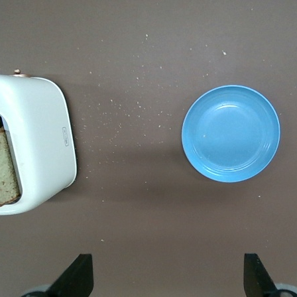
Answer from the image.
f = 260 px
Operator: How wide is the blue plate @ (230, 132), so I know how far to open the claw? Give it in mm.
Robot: roughly 197 mm
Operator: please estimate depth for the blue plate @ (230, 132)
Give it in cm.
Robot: 53.4 cm or so.
